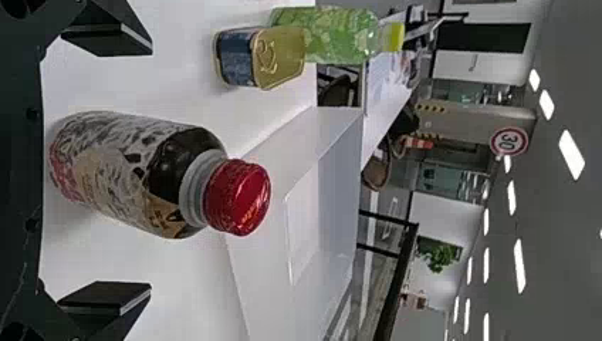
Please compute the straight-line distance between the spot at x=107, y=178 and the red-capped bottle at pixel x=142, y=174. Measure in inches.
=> approx. 0.9 inches
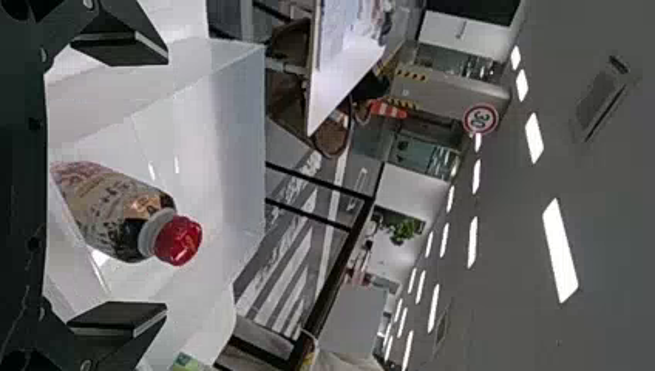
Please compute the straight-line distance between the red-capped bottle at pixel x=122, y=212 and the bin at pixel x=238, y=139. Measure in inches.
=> approx. 9.9 inches
